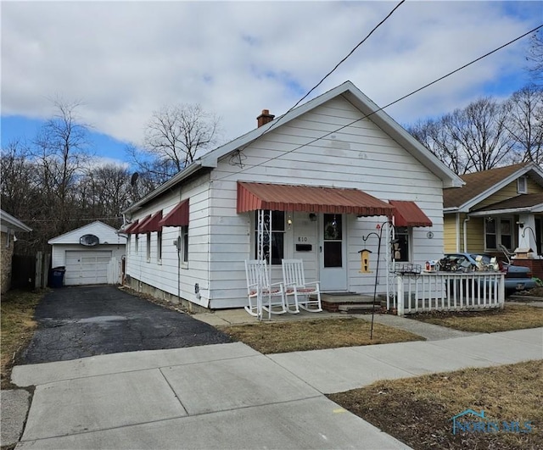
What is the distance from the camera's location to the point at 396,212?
11.2m

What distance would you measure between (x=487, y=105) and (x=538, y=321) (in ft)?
111

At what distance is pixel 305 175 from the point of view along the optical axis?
35.8 ft

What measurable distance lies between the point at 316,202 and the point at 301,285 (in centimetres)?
191

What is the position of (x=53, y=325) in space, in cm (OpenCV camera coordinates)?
(-438, 201, 873)

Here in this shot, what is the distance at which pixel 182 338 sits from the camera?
705 centimetres

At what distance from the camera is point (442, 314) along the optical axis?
9734 mm

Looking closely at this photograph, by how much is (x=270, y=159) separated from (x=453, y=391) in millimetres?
7087

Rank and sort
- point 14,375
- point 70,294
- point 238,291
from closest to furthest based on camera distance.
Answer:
point 14,375
point 238,291
point 70,294

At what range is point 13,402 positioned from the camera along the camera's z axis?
4277 millimetres

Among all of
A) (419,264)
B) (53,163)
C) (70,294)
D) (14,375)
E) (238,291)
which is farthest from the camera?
(53,163)

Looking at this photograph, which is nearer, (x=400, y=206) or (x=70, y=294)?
(x=400, y=206)

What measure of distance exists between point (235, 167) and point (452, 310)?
6.07 meters

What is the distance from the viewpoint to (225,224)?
993cm

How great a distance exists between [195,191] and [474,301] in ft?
24.6

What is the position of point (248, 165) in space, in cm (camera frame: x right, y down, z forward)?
(-55, -141, 1027)

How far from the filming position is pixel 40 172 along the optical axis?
105 ft

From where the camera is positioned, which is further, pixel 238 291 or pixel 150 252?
pixel 150 252

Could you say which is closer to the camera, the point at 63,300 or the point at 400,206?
the point at 400,206

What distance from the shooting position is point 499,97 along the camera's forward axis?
36.7 m

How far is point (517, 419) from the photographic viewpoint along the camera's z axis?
389 cm

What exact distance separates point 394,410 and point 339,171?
26.1ft

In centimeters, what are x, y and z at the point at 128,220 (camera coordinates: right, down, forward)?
(-777, -23, 2359)
